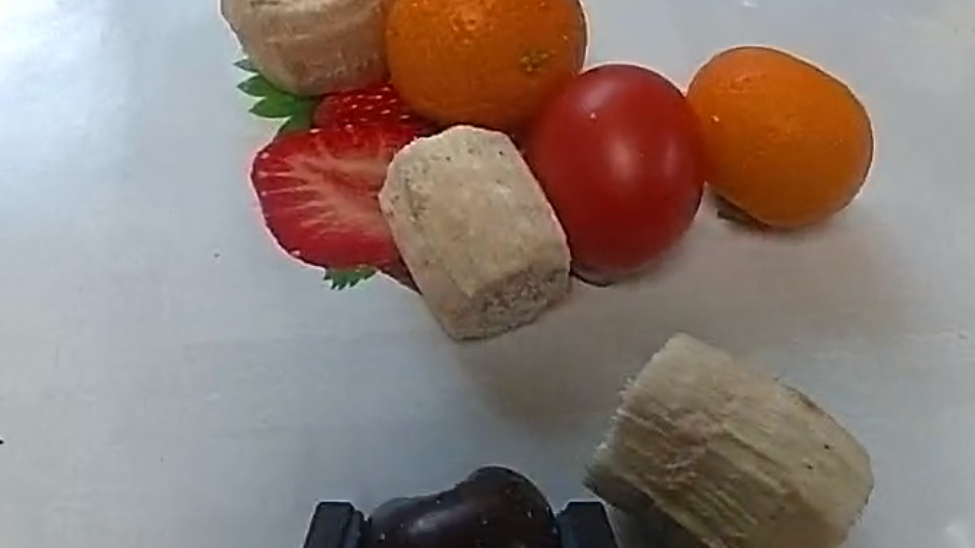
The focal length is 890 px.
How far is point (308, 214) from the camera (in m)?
0.16
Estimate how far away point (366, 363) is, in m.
0.14
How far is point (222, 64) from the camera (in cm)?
17.7
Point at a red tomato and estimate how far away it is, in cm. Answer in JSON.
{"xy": [616, 138], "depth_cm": 13.9}
